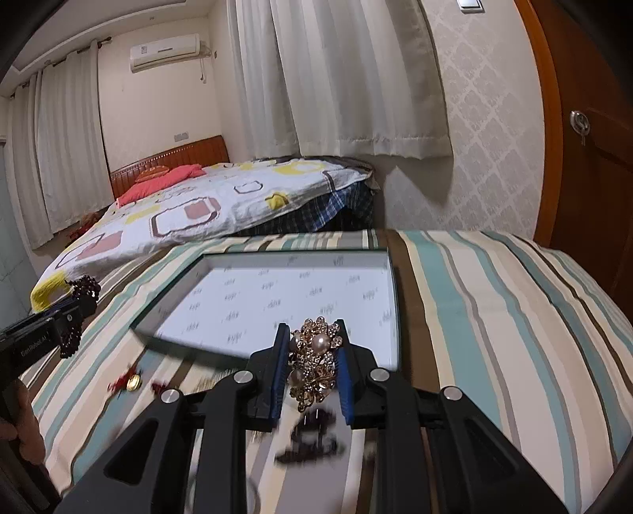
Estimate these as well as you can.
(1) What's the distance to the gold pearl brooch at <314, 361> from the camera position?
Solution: About 11.2 centimeters.
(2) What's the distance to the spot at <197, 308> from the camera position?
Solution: About 33.6 centimeters.
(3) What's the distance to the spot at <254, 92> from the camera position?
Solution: About 124.9 centimeters.
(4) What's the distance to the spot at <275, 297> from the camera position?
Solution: About 33.6 centimeters.
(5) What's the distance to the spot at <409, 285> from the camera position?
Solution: About 31.1 centimeters.
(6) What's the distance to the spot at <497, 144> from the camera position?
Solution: About 50.2 centimeters.
